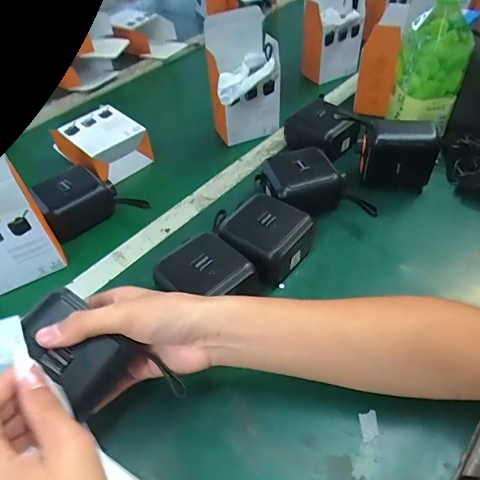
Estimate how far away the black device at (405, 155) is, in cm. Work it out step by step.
Endpoints: (361, 153), (439, 153)
Real size ≈ 10.4 cm
Apparent size = 439 − 361 = 78 px
Focal length ≈ 400 px
Distance from the camera = focal length × real size / apparent size = 400 × 10.4 / 78 = 53.3 cm
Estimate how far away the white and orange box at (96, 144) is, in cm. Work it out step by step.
Endpoints: (73, 163), (144, 127)
Real size ≈ 13.2 cm
Apparent size = √((144 − 73)² + (163 − 127)²) = 80 px
Distance from the camera = focal length × real size / apparent size = 400 × 13.2 / 80 = 66.0 cm
